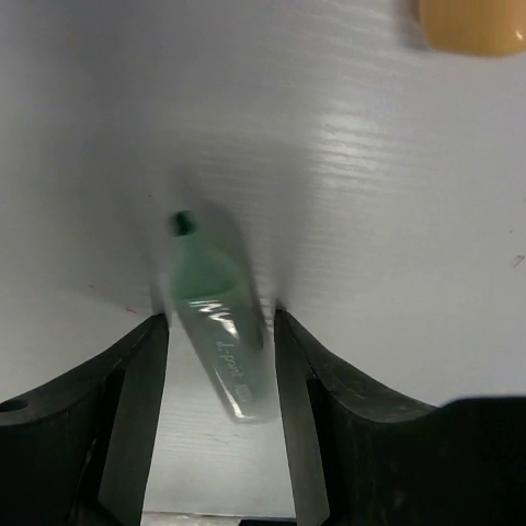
finger-to-orange marker near (489, 22) gap:
10.9 cm
lateral move to align with the pale green marker near (228, 353):
0.3 cm to the right
camera-to-pale green marker near (228, 353) distance:
14.3 cm
